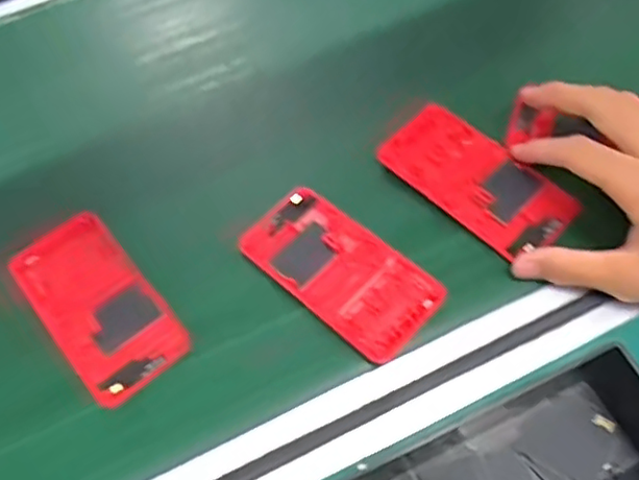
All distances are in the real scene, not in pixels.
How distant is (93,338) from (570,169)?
11.70 inches

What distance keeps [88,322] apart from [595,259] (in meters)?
0.296

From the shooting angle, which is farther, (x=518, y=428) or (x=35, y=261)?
(x=35, y=261)

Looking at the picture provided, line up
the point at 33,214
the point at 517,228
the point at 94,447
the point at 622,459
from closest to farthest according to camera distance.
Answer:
the point at 622,459, the point at 94,447, the point at 517,228, the point at 33,214

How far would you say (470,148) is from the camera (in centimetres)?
43.2

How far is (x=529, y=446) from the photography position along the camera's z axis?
1.090 feet

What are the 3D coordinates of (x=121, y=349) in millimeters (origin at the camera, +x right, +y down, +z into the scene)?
(-115, 64, 379)

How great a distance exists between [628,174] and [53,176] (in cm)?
47.6

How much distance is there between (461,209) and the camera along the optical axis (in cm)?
40.4

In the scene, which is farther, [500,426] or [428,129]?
[428,129]

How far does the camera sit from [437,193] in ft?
1.353

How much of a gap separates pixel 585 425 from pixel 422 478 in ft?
0.292

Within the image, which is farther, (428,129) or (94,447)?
(428,129)

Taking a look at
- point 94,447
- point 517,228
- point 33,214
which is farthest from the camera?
point 33,214

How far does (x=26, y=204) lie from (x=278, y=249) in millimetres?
294

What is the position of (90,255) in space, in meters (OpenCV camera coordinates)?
(-0.145, 0.010, 0.412)

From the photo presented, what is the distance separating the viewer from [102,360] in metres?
0.376

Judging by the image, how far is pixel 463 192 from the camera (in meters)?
0.416

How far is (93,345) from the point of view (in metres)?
0.380

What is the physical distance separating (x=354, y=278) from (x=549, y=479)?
0.493 feet

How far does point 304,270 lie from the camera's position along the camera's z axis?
1.304ft

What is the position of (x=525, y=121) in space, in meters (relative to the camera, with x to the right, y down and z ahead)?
(0.141, -0.081, 0.444)

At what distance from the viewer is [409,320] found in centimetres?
36.8
